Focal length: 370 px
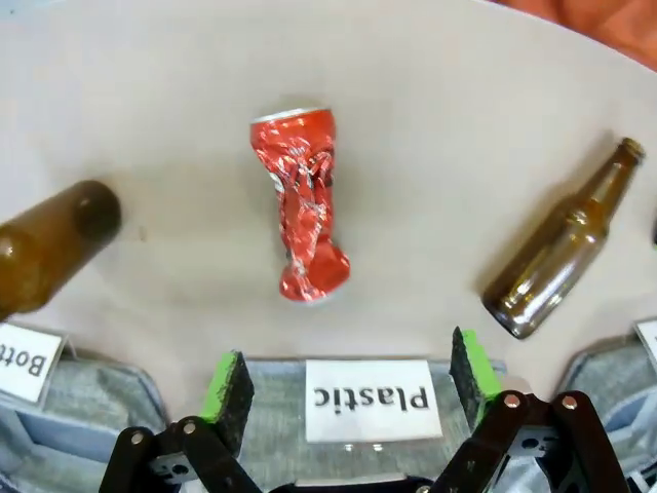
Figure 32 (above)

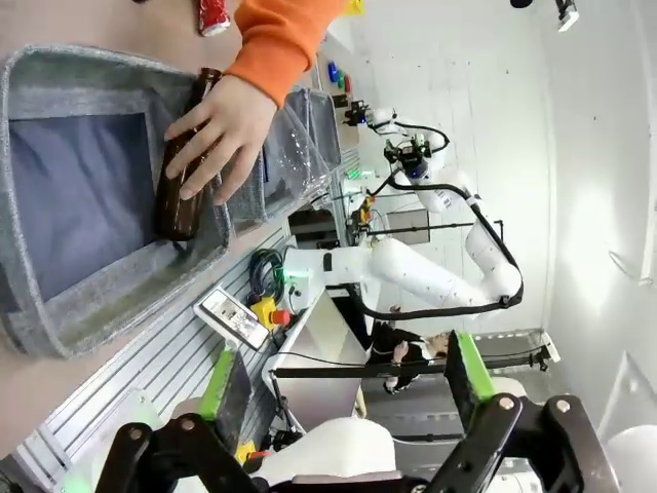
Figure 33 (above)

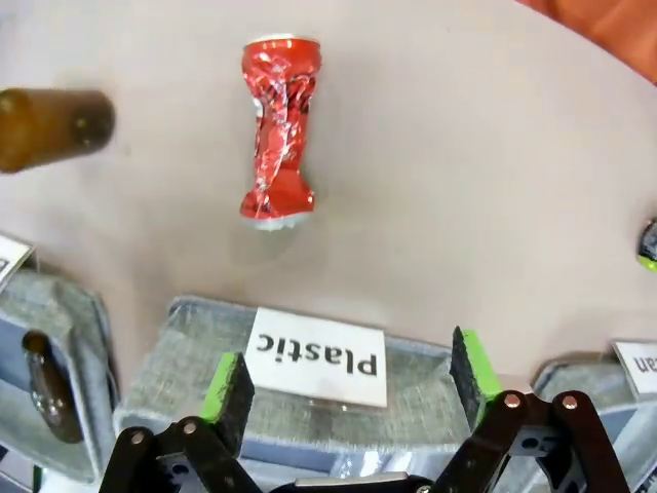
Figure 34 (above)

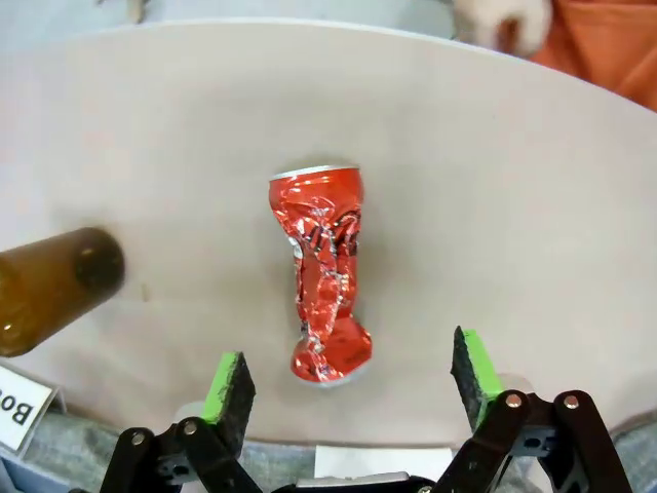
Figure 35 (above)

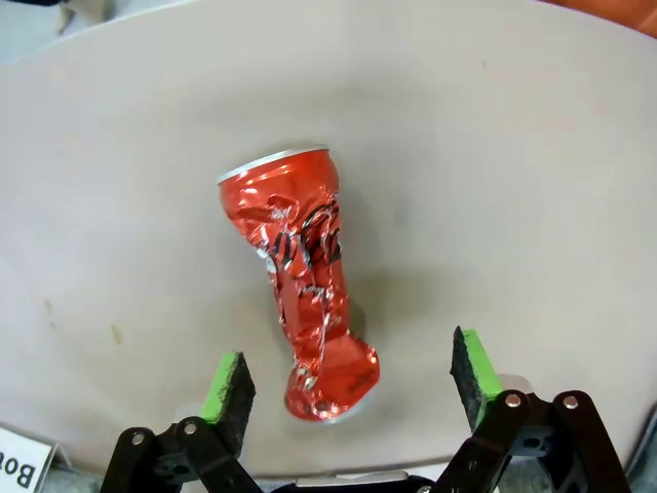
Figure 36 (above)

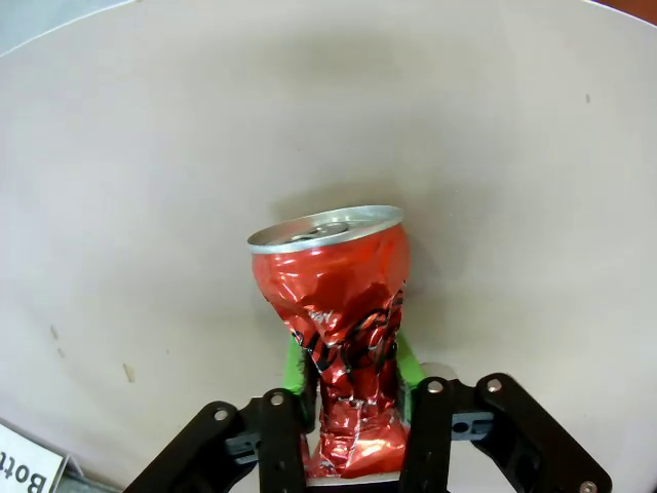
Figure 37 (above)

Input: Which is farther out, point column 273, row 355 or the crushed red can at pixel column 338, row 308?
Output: Point column 273, row 355.
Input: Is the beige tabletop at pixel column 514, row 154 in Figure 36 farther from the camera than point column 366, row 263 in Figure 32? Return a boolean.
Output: False
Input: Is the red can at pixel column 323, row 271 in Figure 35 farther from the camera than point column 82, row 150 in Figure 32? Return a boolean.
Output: False
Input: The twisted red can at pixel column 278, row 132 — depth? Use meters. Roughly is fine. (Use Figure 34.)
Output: 0.22 m.
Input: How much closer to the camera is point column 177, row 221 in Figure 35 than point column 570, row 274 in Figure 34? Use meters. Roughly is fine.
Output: 0.08 m.
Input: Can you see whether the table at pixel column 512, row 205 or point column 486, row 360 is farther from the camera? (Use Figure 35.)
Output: The table at pixel column 512, row 205.
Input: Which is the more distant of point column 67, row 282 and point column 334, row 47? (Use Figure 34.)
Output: Point column 67, row 282.
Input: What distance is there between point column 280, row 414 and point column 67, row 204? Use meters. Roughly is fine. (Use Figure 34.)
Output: 0.25 m.
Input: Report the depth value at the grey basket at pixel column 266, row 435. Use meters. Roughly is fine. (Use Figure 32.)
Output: 0.25 m.
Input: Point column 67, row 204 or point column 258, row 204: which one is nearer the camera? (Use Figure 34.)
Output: Point column 258, row 204.
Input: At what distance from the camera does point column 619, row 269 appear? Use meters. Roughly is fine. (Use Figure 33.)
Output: 2.23 m.
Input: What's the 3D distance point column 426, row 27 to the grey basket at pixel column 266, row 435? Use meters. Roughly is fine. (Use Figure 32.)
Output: 0.31 m.
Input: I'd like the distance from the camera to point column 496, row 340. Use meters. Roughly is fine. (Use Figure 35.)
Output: 0.25 m.
